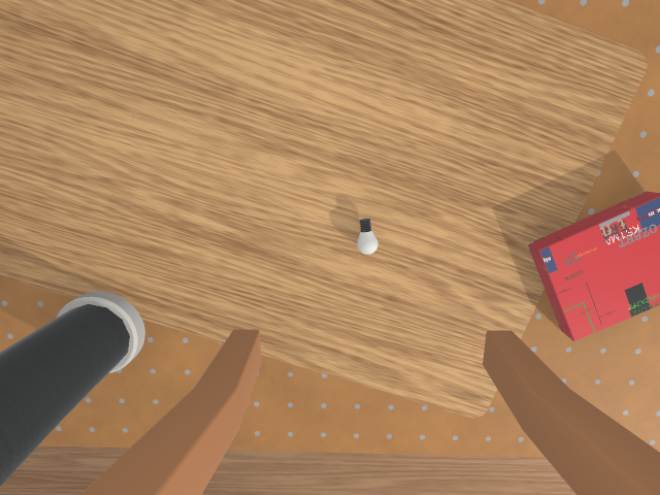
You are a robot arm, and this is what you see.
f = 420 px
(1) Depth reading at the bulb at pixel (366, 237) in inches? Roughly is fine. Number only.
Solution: 17
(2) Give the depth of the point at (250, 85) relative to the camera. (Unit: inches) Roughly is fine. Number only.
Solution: 16
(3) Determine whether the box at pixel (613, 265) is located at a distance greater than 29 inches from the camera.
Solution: no
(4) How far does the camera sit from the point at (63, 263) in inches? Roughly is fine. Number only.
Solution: 18
